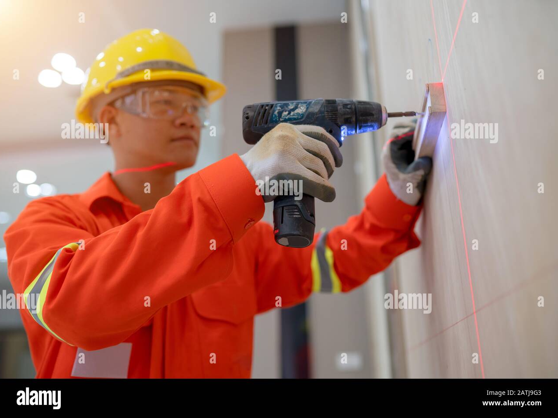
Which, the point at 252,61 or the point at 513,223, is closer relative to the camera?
the point at 513,223

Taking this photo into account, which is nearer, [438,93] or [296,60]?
[438,93]

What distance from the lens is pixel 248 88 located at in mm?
2990

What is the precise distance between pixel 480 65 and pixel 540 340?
1.27 feet

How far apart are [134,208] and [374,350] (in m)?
1.83

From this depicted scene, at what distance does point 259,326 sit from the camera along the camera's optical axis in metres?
2.75

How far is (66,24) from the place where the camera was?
1769 millimetres

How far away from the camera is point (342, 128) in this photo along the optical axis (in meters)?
0.93

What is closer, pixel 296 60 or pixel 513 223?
pixel 513 223

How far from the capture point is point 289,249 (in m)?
1.47

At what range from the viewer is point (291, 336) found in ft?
9.12

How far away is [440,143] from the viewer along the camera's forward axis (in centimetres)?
94

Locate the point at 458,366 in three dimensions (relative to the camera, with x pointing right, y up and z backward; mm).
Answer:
(362, -318, -861)

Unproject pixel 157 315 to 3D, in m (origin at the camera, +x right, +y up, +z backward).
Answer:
(-0.31, -0.27, -1.10)

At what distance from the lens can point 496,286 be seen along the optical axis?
604mm

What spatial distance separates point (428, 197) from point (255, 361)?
194cm

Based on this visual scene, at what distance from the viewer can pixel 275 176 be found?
77cm

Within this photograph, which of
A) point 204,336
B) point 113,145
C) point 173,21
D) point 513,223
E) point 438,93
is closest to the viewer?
point 513,223

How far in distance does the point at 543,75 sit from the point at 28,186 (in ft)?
10.5

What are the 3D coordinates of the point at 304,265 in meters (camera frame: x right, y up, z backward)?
(0.09, -0.19, -1.42)

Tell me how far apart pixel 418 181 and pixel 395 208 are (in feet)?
0.32

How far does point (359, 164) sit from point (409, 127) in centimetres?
172

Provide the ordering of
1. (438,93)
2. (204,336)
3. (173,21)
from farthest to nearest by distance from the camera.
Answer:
(173,21) > (204,336) > (438,93)
